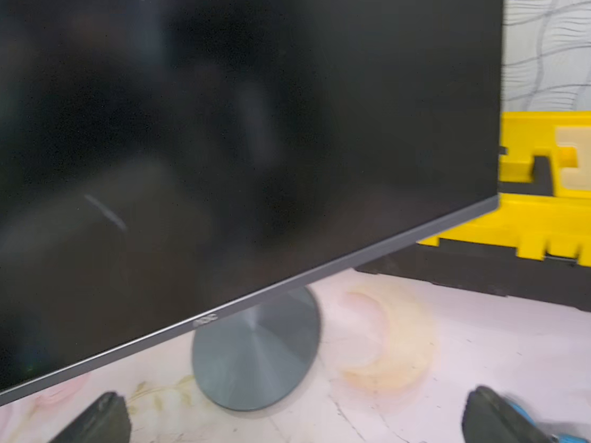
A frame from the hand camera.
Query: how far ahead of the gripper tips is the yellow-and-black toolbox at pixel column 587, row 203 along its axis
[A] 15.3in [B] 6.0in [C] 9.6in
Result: C
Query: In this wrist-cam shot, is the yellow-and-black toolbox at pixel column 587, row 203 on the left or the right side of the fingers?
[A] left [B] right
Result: B
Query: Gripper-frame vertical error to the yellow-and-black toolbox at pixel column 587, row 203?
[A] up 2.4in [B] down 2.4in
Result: B
